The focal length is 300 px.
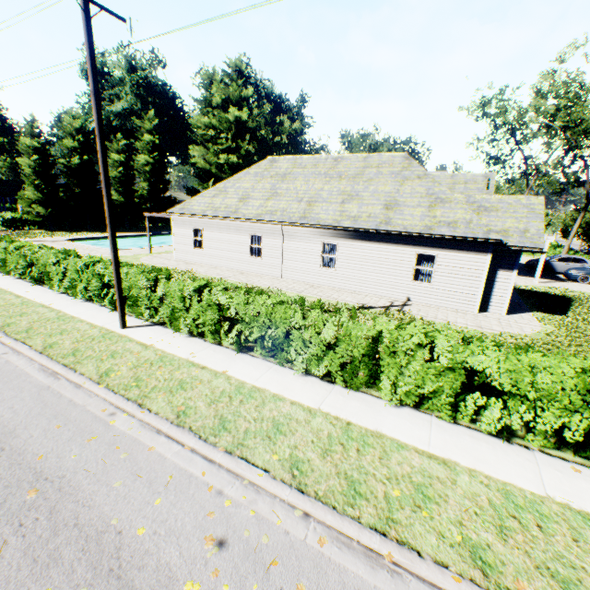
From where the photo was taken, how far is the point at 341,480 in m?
4.78

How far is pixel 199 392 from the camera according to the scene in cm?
680

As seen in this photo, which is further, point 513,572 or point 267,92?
point 267,92

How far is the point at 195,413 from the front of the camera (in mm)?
6109

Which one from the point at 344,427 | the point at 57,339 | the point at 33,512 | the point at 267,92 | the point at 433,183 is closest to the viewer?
the point at 33,512

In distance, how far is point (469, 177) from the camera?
81.2 feet

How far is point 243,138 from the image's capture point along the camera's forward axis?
151 ft

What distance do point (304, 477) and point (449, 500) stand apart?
2249mm

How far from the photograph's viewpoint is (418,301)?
14922 millimetres

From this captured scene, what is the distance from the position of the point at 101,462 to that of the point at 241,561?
2952mm

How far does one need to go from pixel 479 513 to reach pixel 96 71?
41.6 feet

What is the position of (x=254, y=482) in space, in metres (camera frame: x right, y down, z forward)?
(-0.65, 3.03, 4.77)

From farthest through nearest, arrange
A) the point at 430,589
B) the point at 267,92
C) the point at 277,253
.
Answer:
1. the point at 267,92
2. the point at 277,253
3. the point at 430,589

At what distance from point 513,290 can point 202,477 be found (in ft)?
68.1

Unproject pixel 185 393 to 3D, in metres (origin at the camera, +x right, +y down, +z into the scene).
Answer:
(-2.50, 2.24, 6.74)

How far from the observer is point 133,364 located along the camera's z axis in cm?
777

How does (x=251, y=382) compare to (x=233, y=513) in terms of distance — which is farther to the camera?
(x=251, y=382)

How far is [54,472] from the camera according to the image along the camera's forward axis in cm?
477

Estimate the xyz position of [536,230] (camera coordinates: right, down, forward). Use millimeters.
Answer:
(10440, -2804, 12727)

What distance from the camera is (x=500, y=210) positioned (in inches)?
548

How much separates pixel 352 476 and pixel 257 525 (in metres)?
1.66

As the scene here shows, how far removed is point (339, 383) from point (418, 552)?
362cm

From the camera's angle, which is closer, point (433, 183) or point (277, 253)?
point (433, 183)
